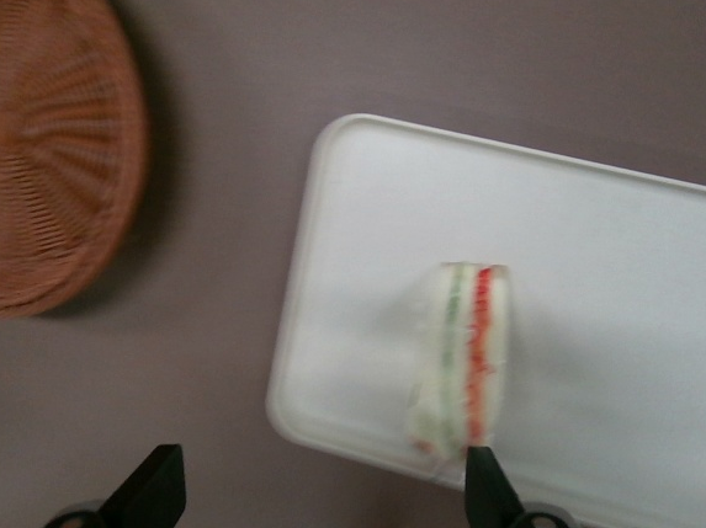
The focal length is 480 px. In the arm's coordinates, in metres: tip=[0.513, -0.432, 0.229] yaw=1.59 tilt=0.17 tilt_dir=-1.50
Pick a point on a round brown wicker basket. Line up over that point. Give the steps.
Round brown wicker basket: at (56, 107)
Spot straight below the gripper: (395, 316)
Offset right in the image ≈ -0.269 m
Offset up in the image ≈ 0.166 m
Image right, in the arm's axes = (cos(yaw), sin(yaw)) = (cos(1.59), sin(1.59)) = (-0.019, 1.000)
Image up, in the arm's axes = (-sin(yaw), cos(yaw)) = (-1.000, -0.019)
Move = offset right × image right + offset up × image up = -0.269 × (-0.019, 1.000) + 0.166 × (-1.000, -0.019) = (-0.161, -0.272) m
Target = tip + move = (0.513, -0.432) + (-0.161, -0.272) = (0.352, -0.704) m
Length of the move = √((-0.161)² + (-0.272)²) = 0.316 m
Lined up to begin with (within 0.02 m)? 0.316 ≥ 0.02, so no
